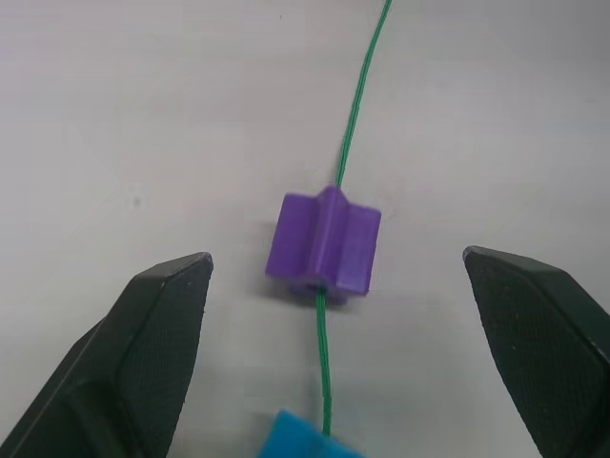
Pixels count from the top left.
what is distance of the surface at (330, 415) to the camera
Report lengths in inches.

3.8 in

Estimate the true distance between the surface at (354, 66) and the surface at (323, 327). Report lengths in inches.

4.3 in

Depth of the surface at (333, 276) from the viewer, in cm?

10.0 cm

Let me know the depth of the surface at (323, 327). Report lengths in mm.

107 mm

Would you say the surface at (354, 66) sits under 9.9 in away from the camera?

yes

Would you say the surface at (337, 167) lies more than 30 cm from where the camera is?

no

